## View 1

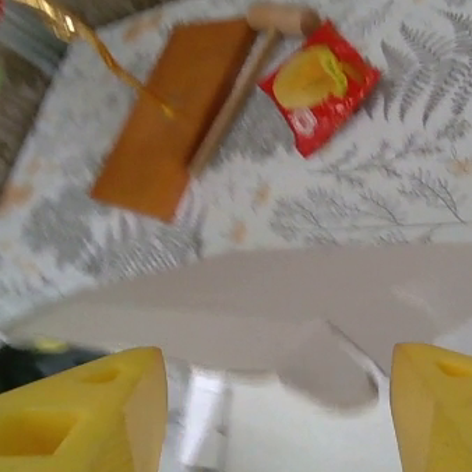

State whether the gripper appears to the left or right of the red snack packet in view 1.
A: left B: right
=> A
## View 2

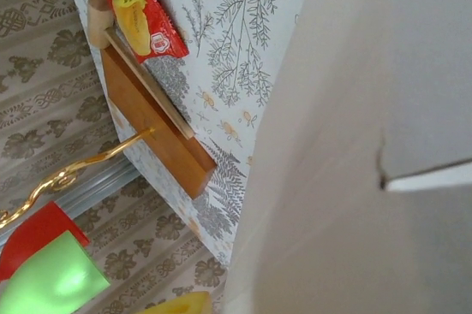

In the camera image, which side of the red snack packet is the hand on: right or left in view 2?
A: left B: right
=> B
